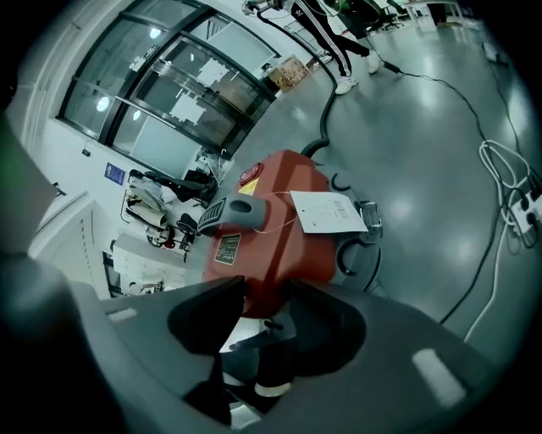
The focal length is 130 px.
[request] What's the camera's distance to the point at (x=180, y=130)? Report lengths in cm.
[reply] 160.3 centimeters
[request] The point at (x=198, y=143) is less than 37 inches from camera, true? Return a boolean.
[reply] False
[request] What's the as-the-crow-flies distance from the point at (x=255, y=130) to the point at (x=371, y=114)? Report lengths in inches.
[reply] 65.6 inches
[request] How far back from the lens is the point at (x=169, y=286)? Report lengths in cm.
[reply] 249.6 centimeters
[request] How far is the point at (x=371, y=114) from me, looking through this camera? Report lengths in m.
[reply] 0.471 meters
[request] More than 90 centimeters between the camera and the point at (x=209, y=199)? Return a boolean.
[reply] True
